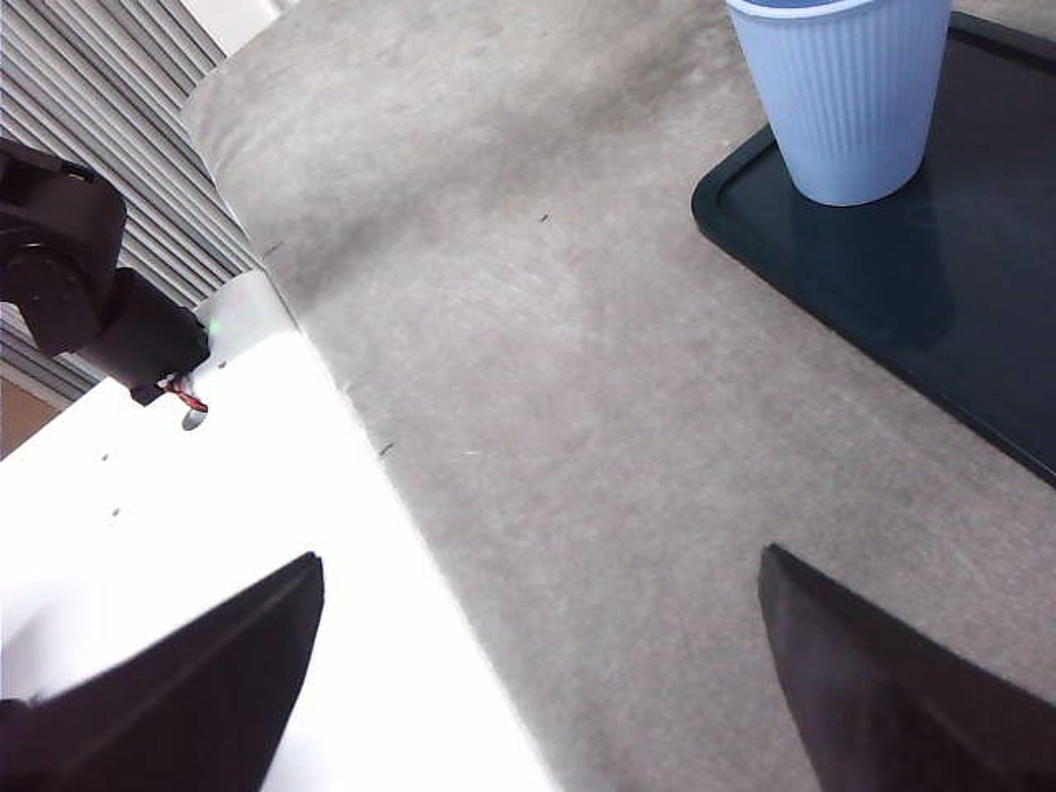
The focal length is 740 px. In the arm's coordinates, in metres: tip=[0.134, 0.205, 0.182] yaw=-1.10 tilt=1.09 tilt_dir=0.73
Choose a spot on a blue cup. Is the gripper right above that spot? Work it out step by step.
Blue cup: pixel (842, 91)
Where the gripper would land: (760, 768)
Error right in the image ≈ 0.084 m
Error up in the image ≈ 0.207 m
Image right, in the arm's axes = (cos(yaw), sin(yaw)) = (cos(-1.10), sin(-1.10)) = (0.454, -0.891)
Image up, in the arm's axes = (-sin(yaw), cos(yaw)) = (0.891, 0.454)
Move = error right × image right + error up × image up = 0.084 × (0.454, -0.891) + 0.207 × (0.891, 0.454) = (0.223, 0.019) m
New position = tip + move = (0.134, 0.205) + (0.223, 0.019) = (0.357, 0.224) m
Length of the move = √(0.223² + 0.019²) = 0.224 m
Lined up (within 0.02 m)? 0.224 ≥ 0.02, so no
